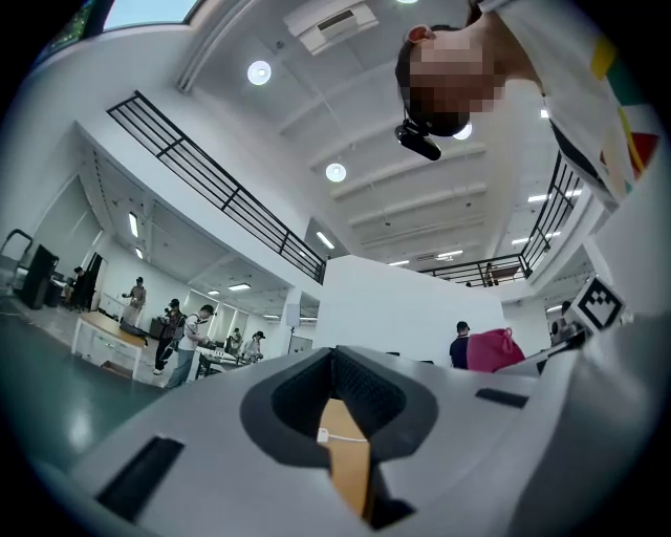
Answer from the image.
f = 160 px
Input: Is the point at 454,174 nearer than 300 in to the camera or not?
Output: yes
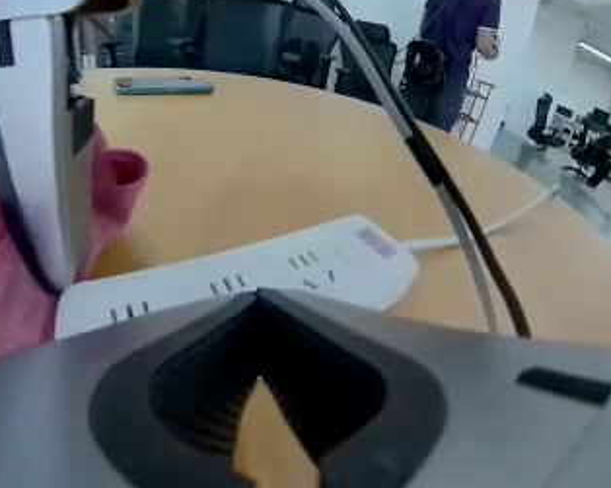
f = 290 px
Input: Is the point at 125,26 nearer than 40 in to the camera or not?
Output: no
